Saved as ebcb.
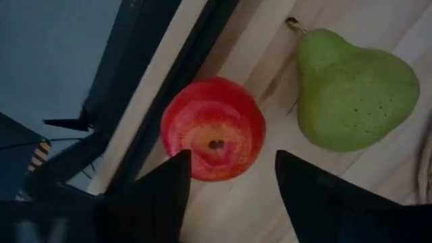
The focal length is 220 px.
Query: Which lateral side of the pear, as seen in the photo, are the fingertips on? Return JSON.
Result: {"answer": "left"}
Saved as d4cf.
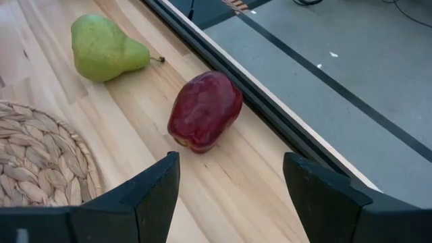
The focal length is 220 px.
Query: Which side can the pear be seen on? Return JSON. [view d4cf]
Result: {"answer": "left"}
